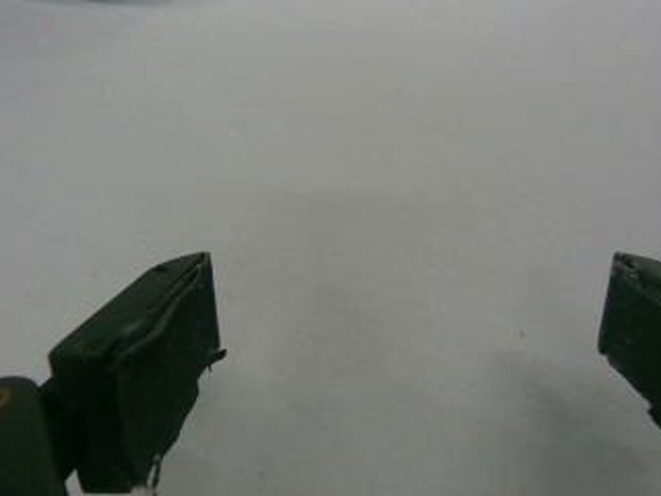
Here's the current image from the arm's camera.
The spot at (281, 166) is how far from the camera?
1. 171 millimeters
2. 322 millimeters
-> 1.
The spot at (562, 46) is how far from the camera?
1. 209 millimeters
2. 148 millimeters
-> 1.
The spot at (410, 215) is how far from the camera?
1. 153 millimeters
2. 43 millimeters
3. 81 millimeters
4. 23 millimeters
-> 1.
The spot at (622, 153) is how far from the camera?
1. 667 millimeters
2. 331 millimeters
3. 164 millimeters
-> 3.
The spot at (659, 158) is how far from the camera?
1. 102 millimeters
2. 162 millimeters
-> 2.
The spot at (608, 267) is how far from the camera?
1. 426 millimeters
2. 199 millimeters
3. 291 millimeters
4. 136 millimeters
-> 4.
